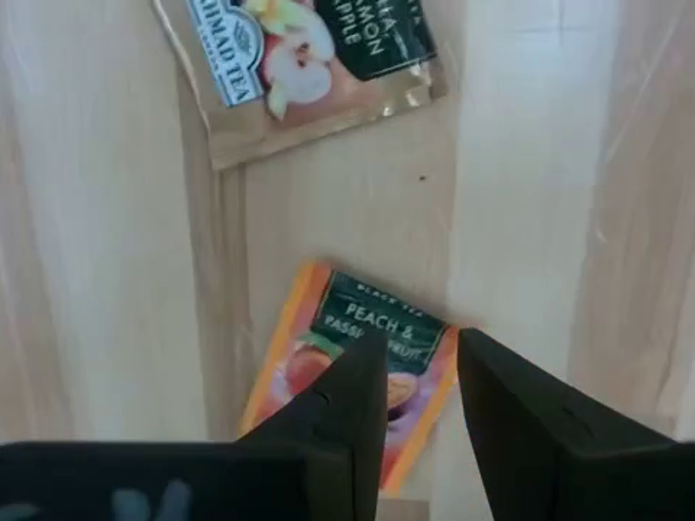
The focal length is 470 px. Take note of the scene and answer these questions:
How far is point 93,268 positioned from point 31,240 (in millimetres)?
23

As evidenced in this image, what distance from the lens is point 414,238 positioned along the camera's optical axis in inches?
6.02

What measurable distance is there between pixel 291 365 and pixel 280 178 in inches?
2.57

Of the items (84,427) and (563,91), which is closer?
(563,91)

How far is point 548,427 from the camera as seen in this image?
0.061 metres

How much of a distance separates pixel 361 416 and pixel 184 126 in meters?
0.118

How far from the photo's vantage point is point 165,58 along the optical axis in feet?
0.478

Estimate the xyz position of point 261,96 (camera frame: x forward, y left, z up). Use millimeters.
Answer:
(143, 25, 49)

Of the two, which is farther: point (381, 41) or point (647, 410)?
point (647, 410)

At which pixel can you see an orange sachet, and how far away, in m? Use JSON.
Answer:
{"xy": [411, 342], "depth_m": 0.160}

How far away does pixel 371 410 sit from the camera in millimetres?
71

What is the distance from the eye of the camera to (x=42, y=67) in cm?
15.1

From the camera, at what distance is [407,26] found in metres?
0.135

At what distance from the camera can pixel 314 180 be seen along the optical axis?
0.151 m

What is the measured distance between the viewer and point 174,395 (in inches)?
7.04

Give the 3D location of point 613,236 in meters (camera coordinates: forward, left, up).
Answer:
(0.146, -0.086, 0.008)

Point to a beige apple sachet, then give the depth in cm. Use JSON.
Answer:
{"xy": [306, 60], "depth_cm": 13.9}

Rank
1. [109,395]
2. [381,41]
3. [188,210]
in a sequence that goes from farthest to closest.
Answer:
1. [109,395]
2. [188,210]
3. [381,41]

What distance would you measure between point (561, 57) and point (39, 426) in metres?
0.226
